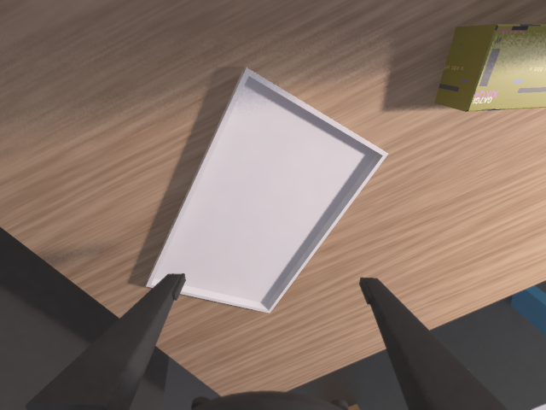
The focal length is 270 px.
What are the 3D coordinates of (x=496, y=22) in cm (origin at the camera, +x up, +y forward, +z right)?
(11.9, 17.8, 14.7)

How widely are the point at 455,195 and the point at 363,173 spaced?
0.342ft

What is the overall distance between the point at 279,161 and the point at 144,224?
0.366ft

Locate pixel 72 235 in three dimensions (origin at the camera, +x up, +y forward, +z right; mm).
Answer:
(-22, 198, -147)

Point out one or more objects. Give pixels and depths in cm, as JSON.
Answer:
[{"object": "tray", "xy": [263, 197], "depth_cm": 20.9}, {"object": "box", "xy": [495, 68], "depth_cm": 16.1}]

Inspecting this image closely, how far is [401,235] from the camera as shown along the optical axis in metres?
0.262

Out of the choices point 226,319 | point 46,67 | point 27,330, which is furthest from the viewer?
point 27,330

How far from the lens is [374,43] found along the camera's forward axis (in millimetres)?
171

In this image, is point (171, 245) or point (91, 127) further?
point (171, 245)

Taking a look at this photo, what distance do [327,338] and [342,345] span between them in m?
0.031

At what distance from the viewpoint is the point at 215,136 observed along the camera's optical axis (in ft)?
0.561

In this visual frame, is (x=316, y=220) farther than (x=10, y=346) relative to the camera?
No

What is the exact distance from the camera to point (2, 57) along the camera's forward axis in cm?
14.1

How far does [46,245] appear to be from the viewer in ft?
0.652

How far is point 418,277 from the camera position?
301 mm

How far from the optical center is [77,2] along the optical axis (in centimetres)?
13.6

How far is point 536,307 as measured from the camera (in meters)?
1.586

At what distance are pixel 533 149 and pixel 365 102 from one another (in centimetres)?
17.4
